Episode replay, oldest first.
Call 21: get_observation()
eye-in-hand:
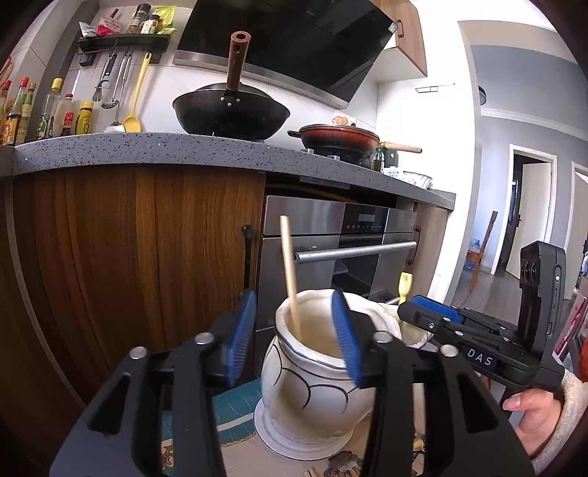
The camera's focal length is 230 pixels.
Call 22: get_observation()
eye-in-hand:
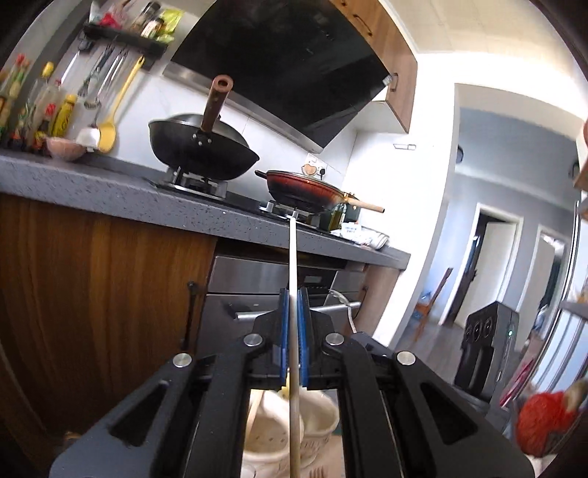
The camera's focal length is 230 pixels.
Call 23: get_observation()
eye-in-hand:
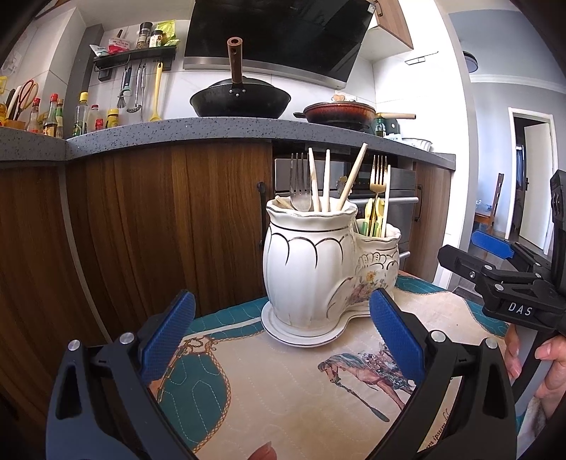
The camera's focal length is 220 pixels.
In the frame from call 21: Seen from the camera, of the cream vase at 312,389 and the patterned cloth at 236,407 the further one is the patterned cloth.
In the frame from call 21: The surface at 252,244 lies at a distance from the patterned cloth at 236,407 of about 273 millimetres.
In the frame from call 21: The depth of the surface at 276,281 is 455 millimetres.
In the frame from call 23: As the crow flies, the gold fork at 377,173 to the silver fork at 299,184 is 151 millimetres.
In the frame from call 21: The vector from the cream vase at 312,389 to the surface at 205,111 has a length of 589 millimetres.
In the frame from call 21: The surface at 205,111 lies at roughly 469 millimetres from the camera.
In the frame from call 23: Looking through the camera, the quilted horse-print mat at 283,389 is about 164 millimetres away.
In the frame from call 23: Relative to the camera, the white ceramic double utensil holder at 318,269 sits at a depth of 175 millimetres.
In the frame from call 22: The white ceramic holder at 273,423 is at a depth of 158 millimetres.
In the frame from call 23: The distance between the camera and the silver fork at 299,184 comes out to 235 millimetres.
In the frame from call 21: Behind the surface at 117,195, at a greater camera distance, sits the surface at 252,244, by 149 millimetres.
